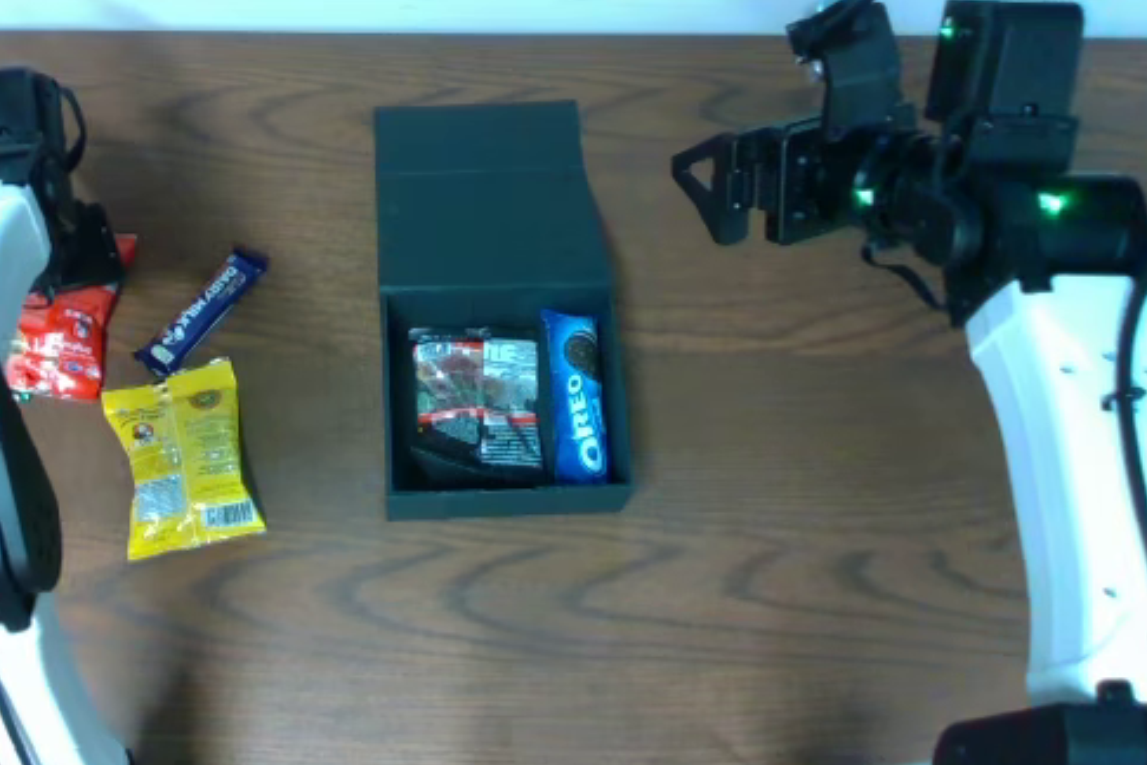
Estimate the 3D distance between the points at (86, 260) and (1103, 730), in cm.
73.1
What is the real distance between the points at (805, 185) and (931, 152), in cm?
7.3
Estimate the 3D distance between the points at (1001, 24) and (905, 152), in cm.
8.7
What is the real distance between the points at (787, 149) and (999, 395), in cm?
19.2
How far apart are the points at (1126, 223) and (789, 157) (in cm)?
18.2
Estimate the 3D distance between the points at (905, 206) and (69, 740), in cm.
54.9
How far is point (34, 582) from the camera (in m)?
0.524
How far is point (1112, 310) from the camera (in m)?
0.454
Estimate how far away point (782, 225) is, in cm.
62.1
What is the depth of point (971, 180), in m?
0.493
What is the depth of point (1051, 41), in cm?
49.4
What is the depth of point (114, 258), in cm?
87.7
